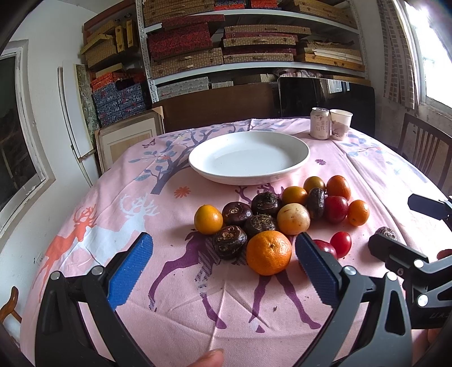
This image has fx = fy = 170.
the chestnut at pixel <229, 240> grasp width = 1.5 inches
the chestnut at pixel <229, 240> distance to camera = 7.4 inches
range to the white plate = 15.5 inches
